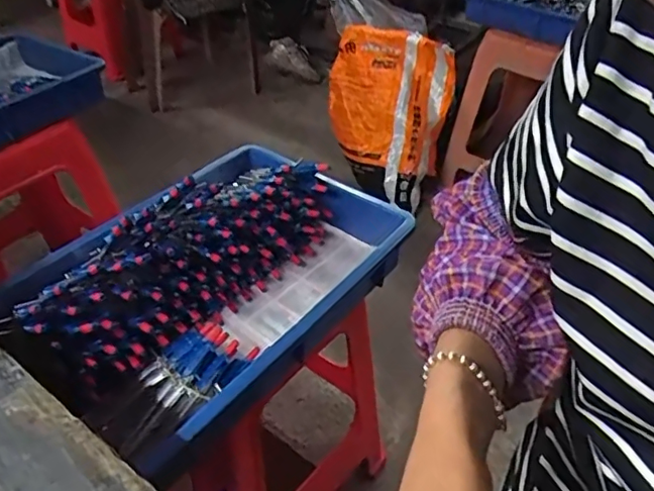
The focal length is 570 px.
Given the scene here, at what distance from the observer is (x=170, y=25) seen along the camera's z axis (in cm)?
180.4

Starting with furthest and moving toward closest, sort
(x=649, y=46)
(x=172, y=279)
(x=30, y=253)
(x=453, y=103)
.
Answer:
(x=453, y=103)
(x=30, y=253)
(x=172, y=279)
(x=649, y=46)

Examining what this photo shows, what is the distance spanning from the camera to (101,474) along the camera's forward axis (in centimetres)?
34.7

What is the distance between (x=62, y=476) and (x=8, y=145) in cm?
65.6

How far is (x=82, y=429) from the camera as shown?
368mm

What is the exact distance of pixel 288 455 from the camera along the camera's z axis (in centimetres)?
106.6

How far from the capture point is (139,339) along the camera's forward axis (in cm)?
57.1

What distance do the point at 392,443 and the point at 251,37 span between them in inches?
54.37

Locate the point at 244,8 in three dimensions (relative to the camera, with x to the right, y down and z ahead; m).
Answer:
(-0.259, -0.745, 1.782)

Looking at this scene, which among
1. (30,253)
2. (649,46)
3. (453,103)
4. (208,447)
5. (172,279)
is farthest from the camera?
(453,103)

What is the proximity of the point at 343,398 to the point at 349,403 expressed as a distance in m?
0.017

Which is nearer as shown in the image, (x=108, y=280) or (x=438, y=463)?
(x=438, y=463)

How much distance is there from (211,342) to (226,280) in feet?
0.291

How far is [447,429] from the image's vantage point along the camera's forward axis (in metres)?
0.280

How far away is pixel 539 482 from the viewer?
37.7cm

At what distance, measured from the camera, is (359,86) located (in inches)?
58.55

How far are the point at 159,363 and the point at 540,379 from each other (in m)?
0.357

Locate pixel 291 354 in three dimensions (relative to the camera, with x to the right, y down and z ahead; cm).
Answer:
(-3.5, 10.5, 54.9)

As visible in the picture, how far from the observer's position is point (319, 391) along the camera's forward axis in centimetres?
113.4

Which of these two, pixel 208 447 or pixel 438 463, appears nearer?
pixel 438 463

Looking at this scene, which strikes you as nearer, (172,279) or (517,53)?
(172,279)

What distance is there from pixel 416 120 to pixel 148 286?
102.0cm

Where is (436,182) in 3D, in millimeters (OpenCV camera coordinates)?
(292, -168, 1506)
